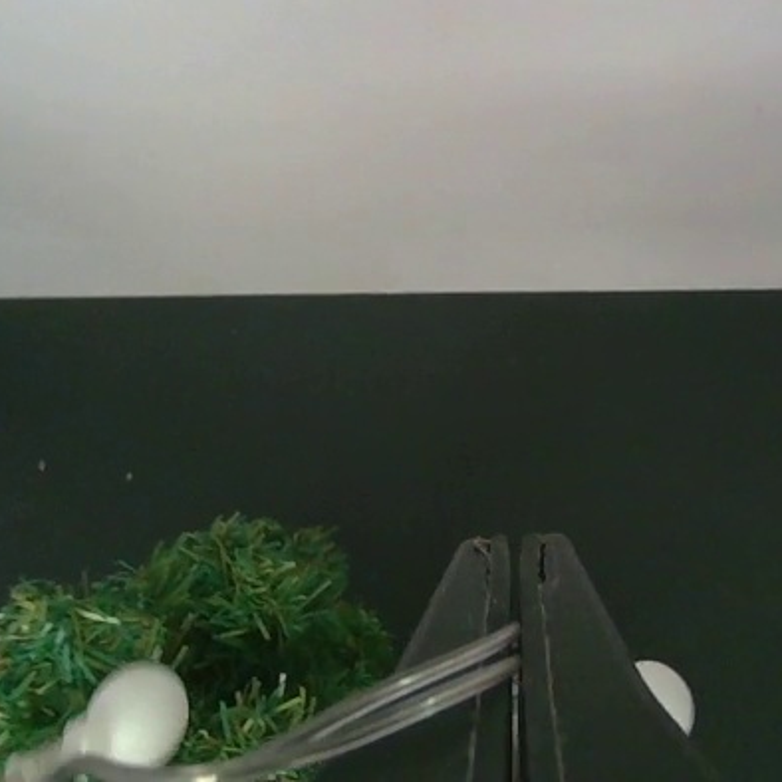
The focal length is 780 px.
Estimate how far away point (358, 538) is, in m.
0.562
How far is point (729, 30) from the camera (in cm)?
45.8
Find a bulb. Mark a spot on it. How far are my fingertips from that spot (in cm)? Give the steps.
Where the fingertips would meet: pixel (513, 578), depth ≈ 9.6 cm
Bulb: pixel (133, 723), depth ≈ 21.3 cm
Ahead = object depth - fingertip depth = 21.3 - 9.6 = 11.7 cm
Right of the fingertips ≈ -10.2 cm
Down from the fingertips ≈ 8.2 cm
Total distance = √(ahead² + right² + down²) = √(11.7² + (-10.2)² + 8.2²) = 17.6 cm
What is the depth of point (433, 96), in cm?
52.3
